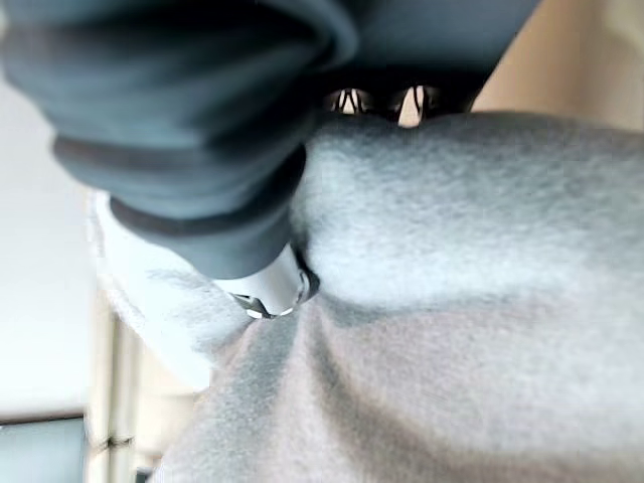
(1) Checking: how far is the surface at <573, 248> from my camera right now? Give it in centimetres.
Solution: ~8.5 cm
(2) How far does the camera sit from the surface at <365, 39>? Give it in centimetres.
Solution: ~6.3 cm
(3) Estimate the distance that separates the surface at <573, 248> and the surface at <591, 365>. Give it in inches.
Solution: ~1.3 in
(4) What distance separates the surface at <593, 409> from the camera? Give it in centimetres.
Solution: ~8.5 cm
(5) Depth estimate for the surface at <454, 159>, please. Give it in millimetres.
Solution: ~84 mm
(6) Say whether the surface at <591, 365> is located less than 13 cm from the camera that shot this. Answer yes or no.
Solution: Yes
